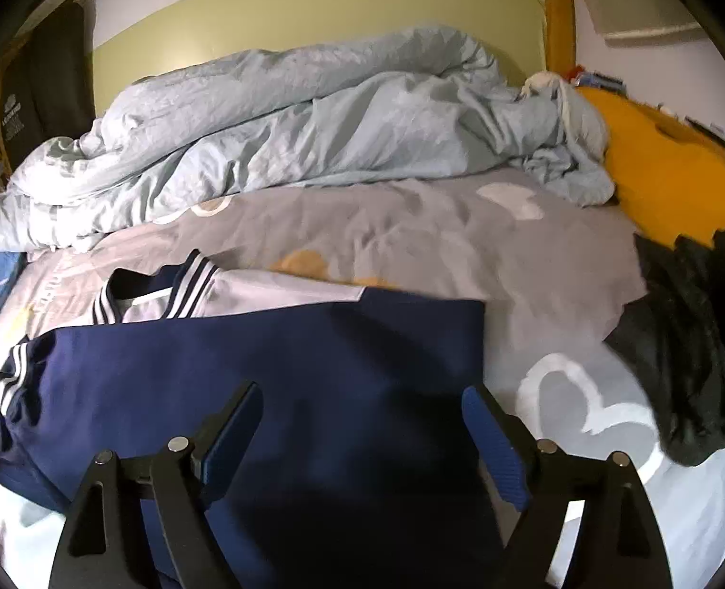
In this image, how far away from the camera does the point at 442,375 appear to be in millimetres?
165

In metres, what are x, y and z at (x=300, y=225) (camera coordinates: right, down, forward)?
(-0.072, -0.081, 0.333)

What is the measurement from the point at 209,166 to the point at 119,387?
341mm

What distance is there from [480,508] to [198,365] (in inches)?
7.66

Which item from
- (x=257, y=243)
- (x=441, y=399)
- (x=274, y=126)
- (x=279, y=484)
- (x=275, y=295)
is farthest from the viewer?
(x=274, y=126)

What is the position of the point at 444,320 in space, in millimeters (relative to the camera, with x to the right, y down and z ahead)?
(55, 17, 192)

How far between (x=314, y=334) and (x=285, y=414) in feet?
0.20

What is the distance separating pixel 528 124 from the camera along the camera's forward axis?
42.9cm

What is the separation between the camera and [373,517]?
0.351 ft

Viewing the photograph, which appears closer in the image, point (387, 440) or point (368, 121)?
point (387, 440)

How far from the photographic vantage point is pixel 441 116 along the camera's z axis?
0.38 meters

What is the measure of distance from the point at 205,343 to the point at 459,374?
176 mm

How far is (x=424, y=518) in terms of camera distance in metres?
0.10

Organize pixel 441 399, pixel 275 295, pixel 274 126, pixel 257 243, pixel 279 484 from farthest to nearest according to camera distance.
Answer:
pixel 274 126, pixel 257 243, pixel 275 295, pixel 441 399, pixel 279 484

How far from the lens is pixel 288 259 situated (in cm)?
28.9

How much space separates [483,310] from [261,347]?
0.530 feet

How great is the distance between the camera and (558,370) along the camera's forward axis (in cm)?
16.7

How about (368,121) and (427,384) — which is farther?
(368,121)

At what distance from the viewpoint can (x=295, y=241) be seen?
313 mm

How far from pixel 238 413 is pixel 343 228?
264mm

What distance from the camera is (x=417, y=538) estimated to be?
97mm

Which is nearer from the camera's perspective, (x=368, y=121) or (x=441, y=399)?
(x=441, y=399)

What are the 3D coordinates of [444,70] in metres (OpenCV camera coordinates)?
(0.186, -0.514, 0.504)
